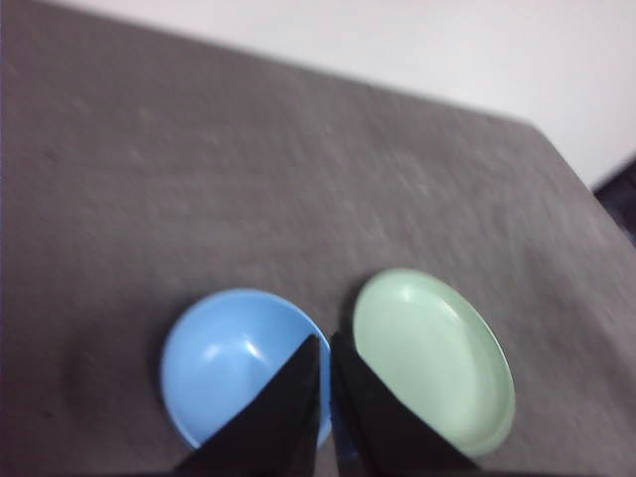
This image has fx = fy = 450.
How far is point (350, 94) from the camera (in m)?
0.784
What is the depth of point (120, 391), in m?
0.336
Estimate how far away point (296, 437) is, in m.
0.083
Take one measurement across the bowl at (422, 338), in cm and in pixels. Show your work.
Real span: about 20.5 cm
Edges: (370, 280), (507, 433)
Span in pixels = sqrt((507 - 370)^2 + (433 - 280)^2) = 205 px
